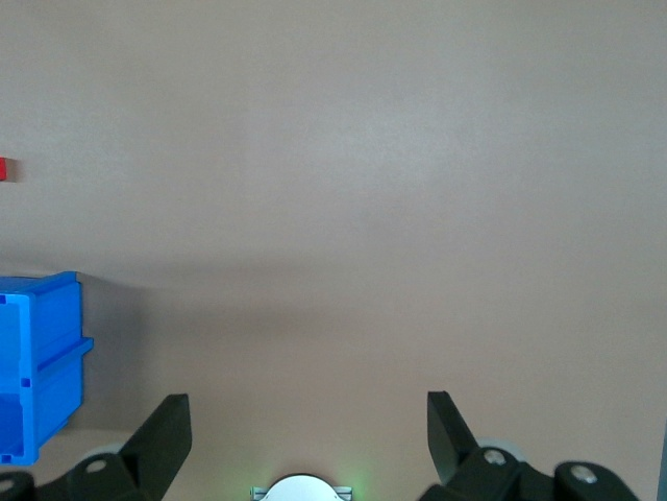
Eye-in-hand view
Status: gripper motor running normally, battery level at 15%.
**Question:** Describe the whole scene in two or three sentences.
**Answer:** A plain, pale surface fills most of the view, with a blue plastic bin at the left edge and a small bit of something red above it. Two black gripper fingers reach in from the bottom, with a white rounded part between them.

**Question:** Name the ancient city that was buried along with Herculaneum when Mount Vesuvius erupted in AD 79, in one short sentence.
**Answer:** The city was Pompeii.

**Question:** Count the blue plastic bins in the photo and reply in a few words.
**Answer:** One blue bin.

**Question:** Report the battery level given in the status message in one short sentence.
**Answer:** The battery level is 15%.

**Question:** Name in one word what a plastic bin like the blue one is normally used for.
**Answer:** Storage

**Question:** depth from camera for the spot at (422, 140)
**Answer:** It's roughly 659 millimetres from the lens.

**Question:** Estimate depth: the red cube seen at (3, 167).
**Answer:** I'd estimate 644 millimetres.

